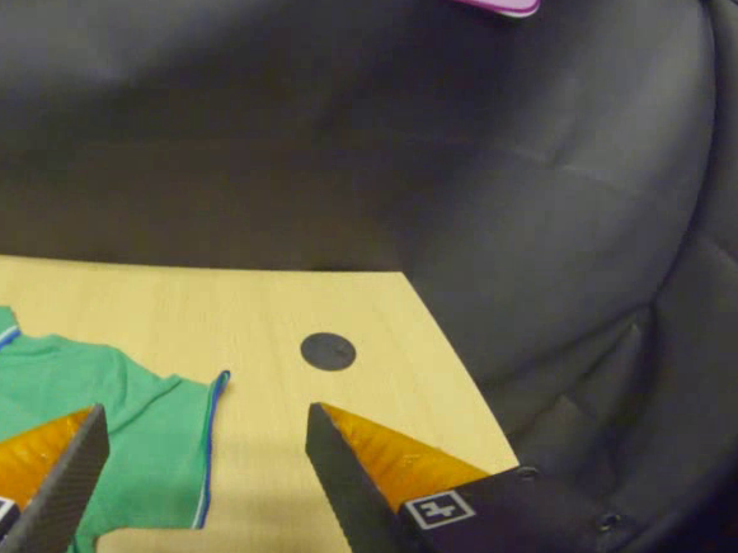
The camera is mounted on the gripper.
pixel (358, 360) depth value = 39 centimetres.
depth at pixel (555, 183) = 46 centimetres.
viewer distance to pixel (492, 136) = 41 centimetres.
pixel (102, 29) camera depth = 22 centimetres.
